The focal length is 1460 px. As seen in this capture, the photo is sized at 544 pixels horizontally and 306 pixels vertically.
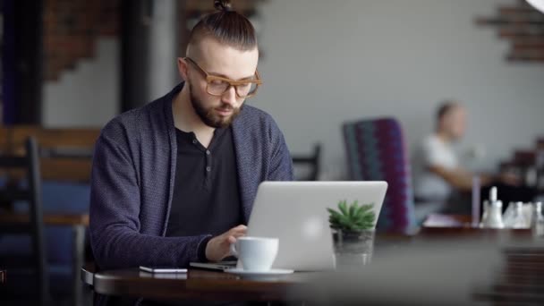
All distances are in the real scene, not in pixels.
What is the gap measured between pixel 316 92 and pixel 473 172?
158 cm

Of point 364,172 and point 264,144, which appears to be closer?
point 264,144

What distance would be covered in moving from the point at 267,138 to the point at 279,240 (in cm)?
95

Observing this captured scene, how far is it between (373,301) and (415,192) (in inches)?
401

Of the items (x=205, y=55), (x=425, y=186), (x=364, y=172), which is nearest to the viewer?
(x=205, y=55)

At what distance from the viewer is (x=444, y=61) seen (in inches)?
494

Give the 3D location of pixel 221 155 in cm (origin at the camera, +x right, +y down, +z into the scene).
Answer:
(-12, 1, 334)

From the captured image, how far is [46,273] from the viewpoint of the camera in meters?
6.10

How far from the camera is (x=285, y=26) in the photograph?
12.8 m

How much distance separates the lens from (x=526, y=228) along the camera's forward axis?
407cm

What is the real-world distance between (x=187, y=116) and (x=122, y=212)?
1.28ft

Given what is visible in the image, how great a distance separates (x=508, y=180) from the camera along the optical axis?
10.6m

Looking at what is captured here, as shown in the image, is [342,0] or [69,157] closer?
[69,157]

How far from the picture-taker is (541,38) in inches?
486

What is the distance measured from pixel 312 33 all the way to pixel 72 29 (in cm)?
243

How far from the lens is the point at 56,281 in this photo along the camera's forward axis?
6.60 meters

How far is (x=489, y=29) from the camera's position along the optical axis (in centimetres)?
1250

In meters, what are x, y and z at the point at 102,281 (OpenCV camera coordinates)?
(-0.25, 0.19, 2.17)

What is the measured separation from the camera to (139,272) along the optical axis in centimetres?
239

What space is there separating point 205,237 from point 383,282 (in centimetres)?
175

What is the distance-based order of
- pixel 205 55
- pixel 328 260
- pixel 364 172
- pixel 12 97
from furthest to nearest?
pixel 12 97 → pixel 364 172 → pixel 205 55 → pixel 328 260

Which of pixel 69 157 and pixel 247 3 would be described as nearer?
pixel 69 157

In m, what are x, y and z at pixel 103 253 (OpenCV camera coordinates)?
(-0.33, 0.20, 2.89)
